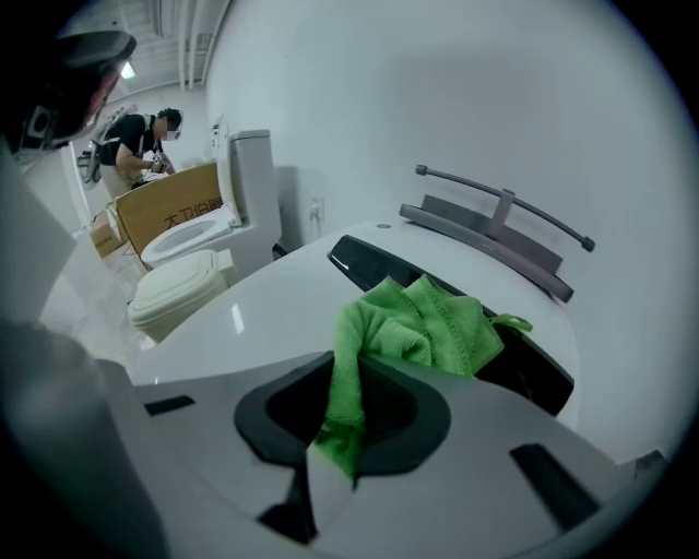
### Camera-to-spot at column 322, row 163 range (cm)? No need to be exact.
Measured from the camera, the spot at column 322, row 163 is 46 centimeters away.

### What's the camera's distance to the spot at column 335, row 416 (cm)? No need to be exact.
The spot at column 335, row 416 is at a depth of 8 centimeters.

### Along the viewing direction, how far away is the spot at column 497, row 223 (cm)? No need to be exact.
The spot at column 497, row 223 appears at a camera distance of 17 centimeters.

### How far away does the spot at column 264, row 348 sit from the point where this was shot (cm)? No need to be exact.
From the viewpoint of this photo, the spot at column 264, row 348 is 12 centimeters away.

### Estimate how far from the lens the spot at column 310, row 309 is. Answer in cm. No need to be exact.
In this image, the depth of the spot at column 310, row 309 is roughly 15 centimeters.

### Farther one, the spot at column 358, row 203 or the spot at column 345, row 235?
For the spot at column 358, row 203 versus the spot at column 345, row 235, the deeper object is the spot at column 358, row 203.

